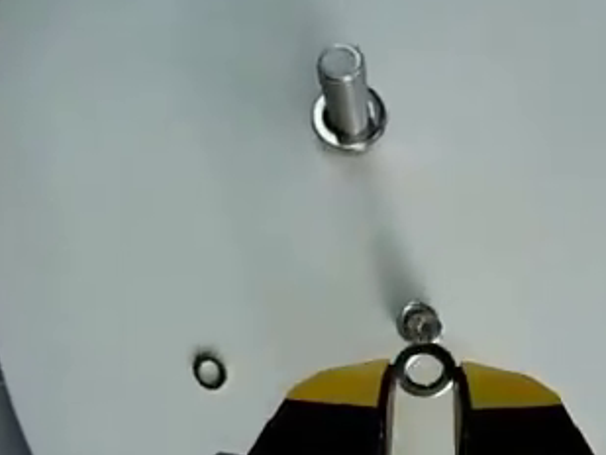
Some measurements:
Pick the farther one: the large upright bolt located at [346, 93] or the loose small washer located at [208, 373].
That would be the loose small washer.
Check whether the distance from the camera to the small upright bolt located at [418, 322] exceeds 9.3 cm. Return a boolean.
True
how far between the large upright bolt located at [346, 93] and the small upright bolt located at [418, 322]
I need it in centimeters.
Around 10.9 cm, point to point.
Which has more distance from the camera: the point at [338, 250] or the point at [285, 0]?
The point at [285, 0] is the more distant one.
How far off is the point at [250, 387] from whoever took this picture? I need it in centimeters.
Maybe 20.2 cm.
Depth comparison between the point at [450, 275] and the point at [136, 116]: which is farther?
The point at [136, 116] is the more distant one.
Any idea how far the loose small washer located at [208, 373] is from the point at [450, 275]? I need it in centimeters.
It's about 13.4 cm.
